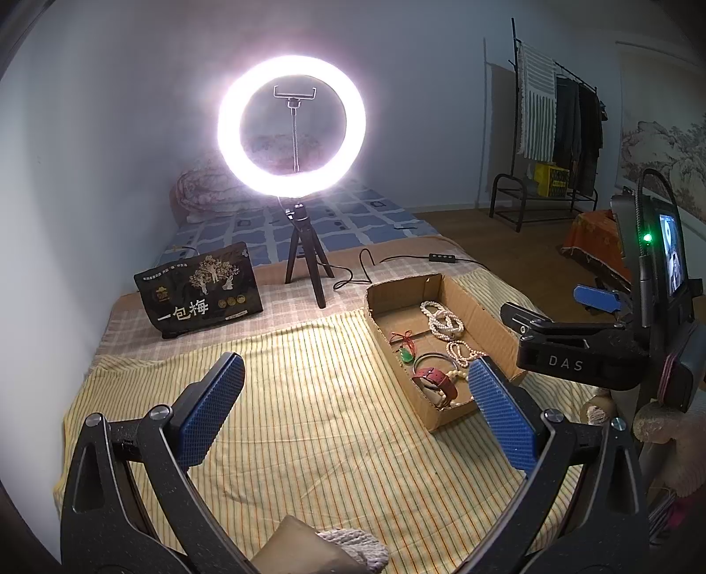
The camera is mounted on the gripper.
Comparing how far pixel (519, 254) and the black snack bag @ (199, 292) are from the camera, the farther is pixel (519, 254).
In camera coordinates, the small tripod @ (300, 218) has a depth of 50.5 cm.
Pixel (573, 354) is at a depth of 10.6 cm.
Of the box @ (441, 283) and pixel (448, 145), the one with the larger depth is pixel (448, 145).
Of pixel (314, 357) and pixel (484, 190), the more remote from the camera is pixel (484, 190).
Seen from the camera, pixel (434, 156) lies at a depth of 185.5 cm.
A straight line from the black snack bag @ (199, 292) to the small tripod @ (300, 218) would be 24.1 cm long.
